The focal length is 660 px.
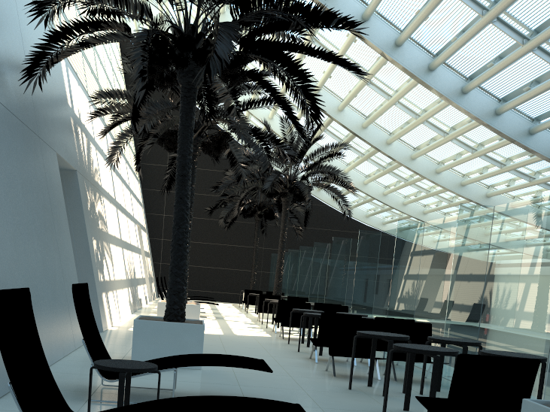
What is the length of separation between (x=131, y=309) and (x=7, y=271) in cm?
1255

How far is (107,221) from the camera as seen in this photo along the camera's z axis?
1724cm

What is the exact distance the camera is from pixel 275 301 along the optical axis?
764 inches

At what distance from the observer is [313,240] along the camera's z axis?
3496 cm

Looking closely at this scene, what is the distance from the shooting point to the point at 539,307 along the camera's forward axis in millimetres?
8026

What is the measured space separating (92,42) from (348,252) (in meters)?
9.72

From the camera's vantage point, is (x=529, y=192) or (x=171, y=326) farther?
(x=529, y=192)

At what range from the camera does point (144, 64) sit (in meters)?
8.09

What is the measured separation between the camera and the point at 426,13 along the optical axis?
1472 centimetres

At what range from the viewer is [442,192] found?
24.6 metres

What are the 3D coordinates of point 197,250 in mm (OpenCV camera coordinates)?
(-4009, 2275, 34191)

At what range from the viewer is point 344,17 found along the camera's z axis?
992cm

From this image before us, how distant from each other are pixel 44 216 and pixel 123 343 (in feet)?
9.73

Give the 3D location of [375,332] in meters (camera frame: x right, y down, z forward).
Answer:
(1.35, 1.66, 8.66)

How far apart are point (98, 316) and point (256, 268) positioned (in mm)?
18381

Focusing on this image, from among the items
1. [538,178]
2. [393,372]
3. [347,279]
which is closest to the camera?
[393,372]

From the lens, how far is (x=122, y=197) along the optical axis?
22.5m

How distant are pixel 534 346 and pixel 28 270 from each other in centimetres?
627

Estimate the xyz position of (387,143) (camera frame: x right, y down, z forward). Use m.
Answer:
(3.64, -1.96, 22.71)

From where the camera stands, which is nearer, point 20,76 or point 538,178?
point 20,76

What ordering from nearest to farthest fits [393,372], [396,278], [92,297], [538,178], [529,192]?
[393,372] < [396,278] < [92,297] < [538,178] < [529,192]

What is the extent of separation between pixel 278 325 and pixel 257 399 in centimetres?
1408

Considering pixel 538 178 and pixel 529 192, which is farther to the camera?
pixel 529 192
